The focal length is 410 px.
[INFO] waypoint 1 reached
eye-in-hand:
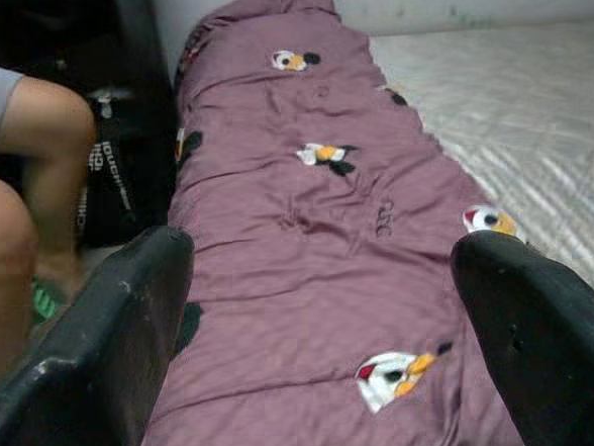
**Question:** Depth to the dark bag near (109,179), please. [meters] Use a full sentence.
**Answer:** Along the camera's viewing axis, the dark bag near (109,179) is 1.011m out.

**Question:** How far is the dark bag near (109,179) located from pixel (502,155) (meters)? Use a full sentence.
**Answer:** The distance from the dark bag near (109,179) to pixel (502,155) is 0.877m.

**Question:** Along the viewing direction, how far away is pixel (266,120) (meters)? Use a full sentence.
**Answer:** From the viewpoint of this photo, pixel (266,120) is 0.837m away.

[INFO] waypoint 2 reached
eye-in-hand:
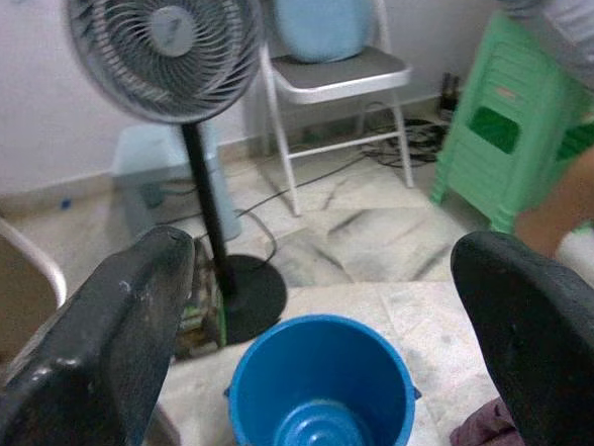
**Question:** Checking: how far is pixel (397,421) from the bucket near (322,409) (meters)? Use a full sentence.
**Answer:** Between pixel (397,421) and the bucket near (322,409), the distance is 0.214m.

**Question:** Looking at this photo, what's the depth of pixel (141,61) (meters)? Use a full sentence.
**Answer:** In this image, the depth of pixel (141,61) is roughly 0.569m.

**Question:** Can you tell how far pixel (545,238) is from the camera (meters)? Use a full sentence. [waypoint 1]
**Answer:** From where the picture was taken, pixel (545,238) is about 0.581m away.

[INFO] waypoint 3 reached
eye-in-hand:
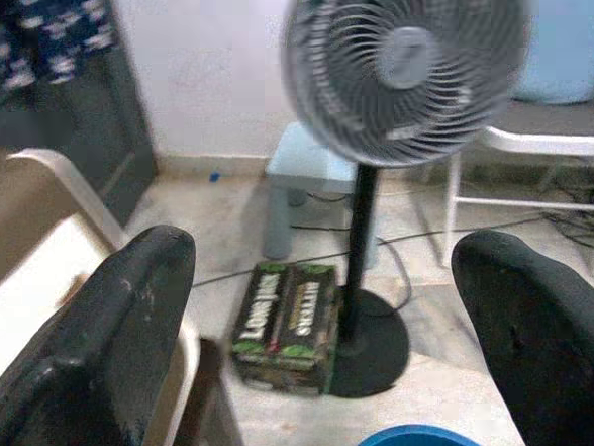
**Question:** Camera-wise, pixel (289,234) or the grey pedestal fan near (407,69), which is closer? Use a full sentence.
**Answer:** Between the grey pedestal fan near (407,69) and pixel (289,234), the nearer to the camera turns out to be the grey pedestal fan near (407,69).

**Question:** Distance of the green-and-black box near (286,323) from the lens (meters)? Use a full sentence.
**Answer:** The green-and-black box near (286,323) is at a depth of 0.788m.

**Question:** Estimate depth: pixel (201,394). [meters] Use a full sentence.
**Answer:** Pixel (201,394) has a depth from the camera of 0.407m.

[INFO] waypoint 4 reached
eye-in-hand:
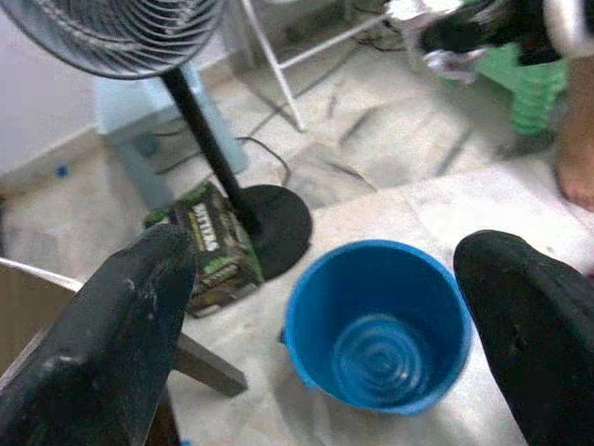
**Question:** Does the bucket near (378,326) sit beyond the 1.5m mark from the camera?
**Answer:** no

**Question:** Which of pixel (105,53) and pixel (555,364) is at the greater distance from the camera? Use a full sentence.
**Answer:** Seen from the camera, of pixel (105,53) and pixel (555,364) the further one is pixel (105,53).

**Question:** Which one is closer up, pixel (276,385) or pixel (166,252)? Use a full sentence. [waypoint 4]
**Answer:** Pixel (276,385) and pixel (166,252) differ in depth, and the closer of them is pixel (166,252).

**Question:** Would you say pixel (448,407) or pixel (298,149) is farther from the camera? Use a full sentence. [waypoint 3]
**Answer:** For pixel (448,407) versus pixel (298,149), the deeper object is pixel (298,149).

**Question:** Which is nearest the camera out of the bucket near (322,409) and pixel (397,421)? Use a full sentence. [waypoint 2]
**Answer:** Of the two, the bucket near (322,409) and pixel (397,421), the one nearest the camera is pixel (397,421).

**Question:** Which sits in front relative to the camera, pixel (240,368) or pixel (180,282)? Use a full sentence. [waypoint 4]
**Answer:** Checking pixel (240,368) against pixel (180,282), the one with less depth is pixel (180,282).

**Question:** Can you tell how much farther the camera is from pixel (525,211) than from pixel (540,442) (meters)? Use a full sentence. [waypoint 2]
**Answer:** The distance from the camera to pixel (525,211) exceeds that to pixel (540,442) by 0.877m.

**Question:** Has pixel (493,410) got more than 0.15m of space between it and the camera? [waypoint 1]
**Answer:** yes

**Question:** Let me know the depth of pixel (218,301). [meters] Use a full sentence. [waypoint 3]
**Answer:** The camera depth at pixel (218,301) is 0.991m.

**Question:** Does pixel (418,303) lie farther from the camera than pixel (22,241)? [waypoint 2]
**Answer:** yes

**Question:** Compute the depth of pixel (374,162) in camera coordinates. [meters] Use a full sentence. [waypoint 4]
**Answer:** The z-distance from the camera to pixel (374,162) is 1.053m.

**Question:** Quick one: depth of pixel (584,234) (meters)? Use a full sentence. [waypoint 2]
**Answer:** The camera depth at pixel (584,234) is 1.120m.

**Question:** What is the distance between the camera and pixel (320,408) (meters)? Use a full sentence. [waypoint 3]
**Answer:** Along the camera's viewing axis, pixel (320,408) is 0.813m out.

